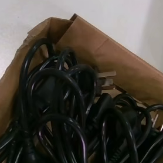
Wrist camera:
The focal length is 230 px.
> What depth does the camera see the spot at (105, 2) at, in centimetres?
34.5 cm
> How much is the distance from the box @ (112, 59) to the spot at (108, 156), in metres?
0.109 m
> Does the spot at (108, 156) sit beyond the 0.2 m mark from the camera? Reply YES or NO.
YES
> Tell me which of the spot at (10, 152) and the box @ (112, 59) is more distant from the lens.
the box @ (112, 59)
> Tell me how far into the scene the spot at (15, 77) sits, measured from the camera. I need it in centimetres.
22.7 cm
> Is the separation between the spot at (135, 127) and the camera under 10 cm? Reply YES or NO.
NO
